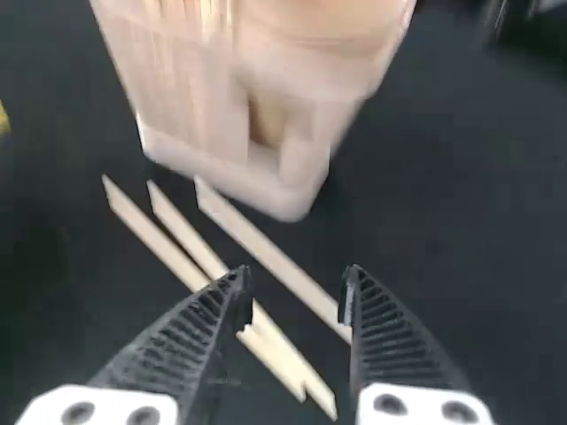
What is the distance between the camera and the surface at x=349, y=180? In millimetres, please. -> 305 millimeters.
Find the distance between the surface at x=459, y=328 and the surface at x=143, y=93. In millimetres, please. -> 262 millimeters.
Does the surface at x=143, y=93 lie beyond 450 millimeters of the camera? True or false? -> False.
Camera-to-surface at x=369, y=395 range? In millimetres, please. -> 76 millimeters.
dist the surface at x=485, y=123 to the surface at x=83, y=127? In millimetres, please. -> 313 millimeters.
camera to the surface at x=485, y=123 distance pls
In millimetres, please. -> 332 millimeters.
